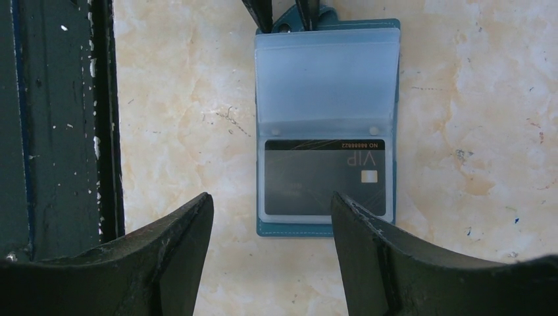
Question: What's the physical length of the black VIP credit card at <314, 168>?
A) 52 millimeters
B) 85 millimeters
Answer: B

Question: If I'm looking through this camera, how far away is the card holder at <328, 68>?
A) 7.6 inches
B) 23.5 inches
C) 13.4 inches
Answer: A

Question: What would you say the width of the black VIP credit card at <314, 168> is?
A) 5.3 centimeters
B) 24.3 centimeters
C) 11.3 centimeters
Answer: A

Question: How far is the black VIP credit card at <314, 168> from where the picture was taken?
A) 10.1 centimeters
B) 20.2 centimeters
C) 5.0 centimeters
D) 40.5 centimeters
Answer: B

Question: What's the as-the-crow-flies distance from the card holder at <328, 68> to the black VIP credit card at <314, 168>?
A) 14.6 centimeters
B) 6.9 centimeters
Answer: B

